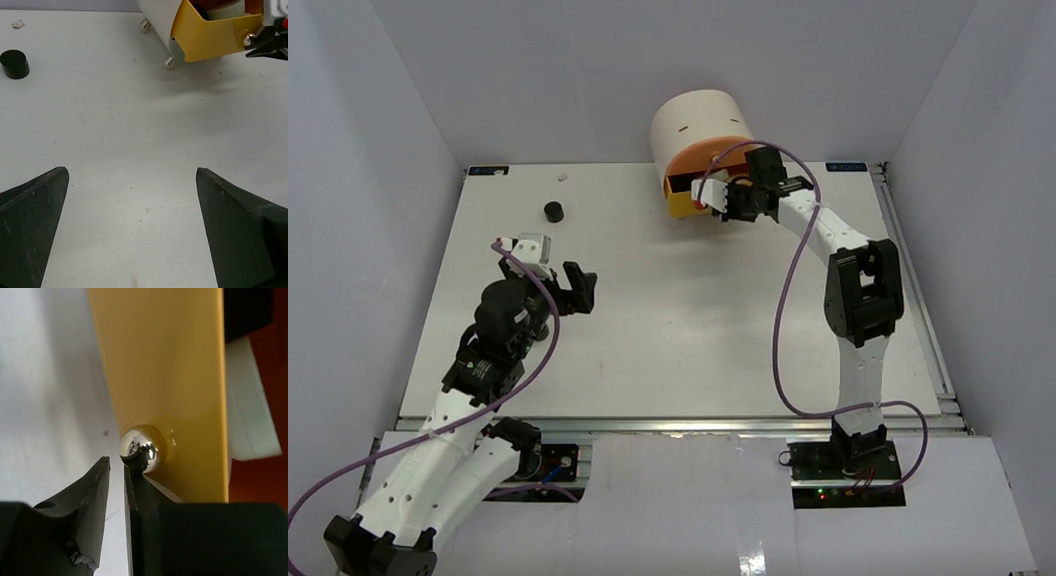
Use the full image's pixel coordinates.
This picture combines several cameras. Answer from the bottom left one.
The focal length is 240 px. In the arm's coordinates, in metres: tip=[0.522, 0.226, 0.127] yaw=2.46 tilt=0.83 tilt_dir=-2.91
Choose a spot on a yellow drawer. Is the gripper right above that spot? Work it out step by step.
Yellow drawer: pixel (167, 366)
Spot straight below the gripper: (62, 429)
Error right in the image ≈ -0.001 m
Error up in the image ≈ 0.057 m
Image right, in the arm's axes = (cos(yaw), sin(yaw)) = (cos(2.46), sin(2.46)) = (-0.777, 0.630)
Image up, in the arm's axes = (-sin(yaw), cos(yaw)) = (-0.630, -0.777)
Move = error right · image right + error up · image up = -0.001 · (-0.777, 0.630) + 0.057 · (-0.630, -0.777) = (-0.035, -0.045) m
Goal = tip + move = (0.522, 0.226) + (-0.035, -0.045) = (0.487, 0.181) m
Length of the move = √((-0.035)² + (-0.045)²) = 0.057 m
Lined up (within 0.02 m)? 0.057 ≥ 0.02, so no
